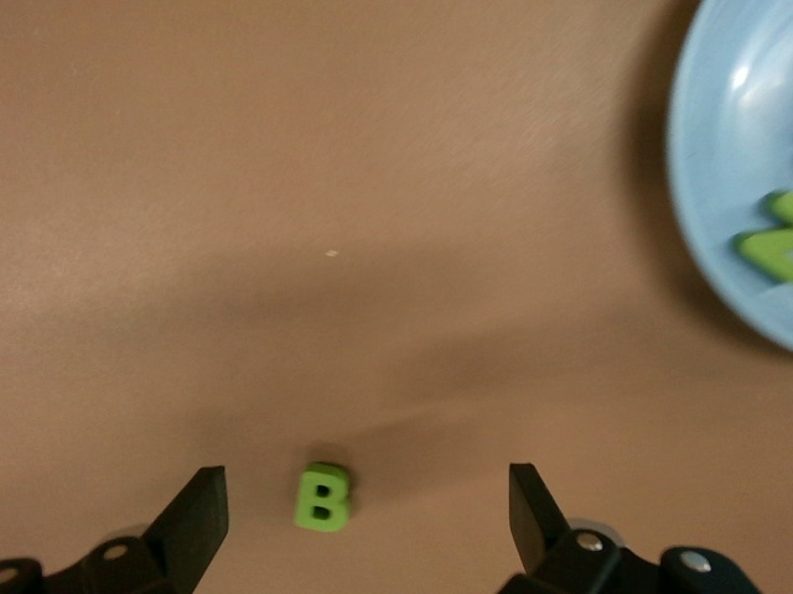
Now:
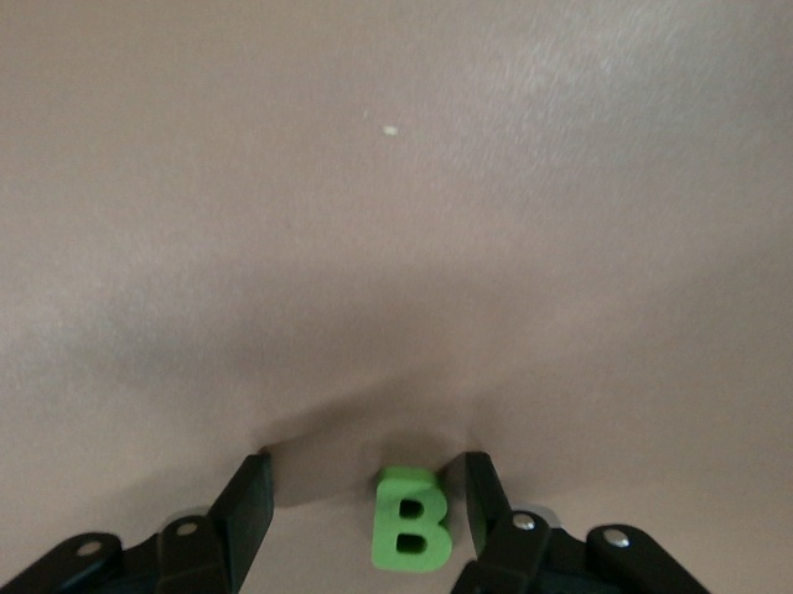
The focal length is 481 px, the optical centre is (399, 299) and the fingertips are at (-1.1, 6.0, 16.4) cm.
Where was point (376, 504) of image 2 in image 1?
[300, 486]
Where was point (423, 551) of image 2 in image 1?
[328, 518]
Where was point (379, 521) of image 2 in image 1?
[302, 497]
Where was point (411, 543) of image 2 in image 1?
[322, 513]
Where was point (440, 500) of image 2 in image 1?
[343, 487]
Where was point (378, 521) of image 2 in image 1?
[301, 497]
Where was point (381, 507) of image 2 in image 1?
[303, 489]
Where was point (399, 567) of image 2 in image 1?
[312, 527]
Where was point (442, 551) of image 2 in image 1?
[341, 520]
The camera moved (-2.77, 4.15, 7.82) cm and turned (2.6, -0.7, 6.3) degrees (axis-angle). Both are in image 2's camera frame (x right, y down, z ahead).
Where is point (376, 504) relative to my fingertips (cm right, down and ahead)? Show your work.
Match in image 1: (300, 486)
Lens distortion: small
With the camera's turn undone = (300, 486) rotated by (-2.6, 0.7, -6.3) degrees = (327, 521)
Disparity in x = 327 - 376 = -49 px
Pixels from centre = 327 - 399 = -72 px
Depth = (focal length * move right - pixels from centre * move ahead) / disparity = (481 * (-2.77) - (-72) * 7.82) / (-49) = (-1332.37 - (-563.04)) / (-49) = -769.33 / (-49) = 15.7 cm
Right of the camera = (x - centre x) * depth / focal length = (376 - 399) * 15.7 / 481 = -0.8 cm
Down from the camera = (y - centre y) * depth / focal length = (504 - 299) * 15.7 / 481 = 6.7 cm
From the fingertips = (right, down, depth) - fingertips = (-0.8, 6.7, 15.7) - (-1.1, 6.0, 16.4) = (0.3, 0.7, -0.7) cm
Between the fingers? yes
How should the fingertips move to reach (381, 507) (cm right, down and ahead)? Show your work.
Match in image 1: (303, 489)
Lens distortion: small
With the camera's turn undone = (303, 489) rotated by (-2.6, 0.7, -6.3) degrees = (330, 524)
Disparity in x = 330 - 381 = -51 px
Pixels from centre = 330 - 399 = -69 px
Depth = (focal length * move right - pixels from centre * move ahead) / disparity = (481 * (-2.77) - (-69) * 7.82) / (-51) = (-1332.37 - (-539.58)) / (-51) = -792.79 / (-51) = 15.5 cm
Right of the camera = (x - centre x) * depth / focal length = (381 - 399) * 15.5 / 481 = -0.6 cm
Down from the camera = (y - centre y) * depth / focal length = (507 - 299) * 15.5 / 481 = 6.7 cm
From the fingertips = (right, down, depth) - fingertips = (-0.6, 6.7, 15.5) - (-1.1, 6.0, 16.4) = (0.5, 0.7, -0.9) cm
Between the fingers? yes
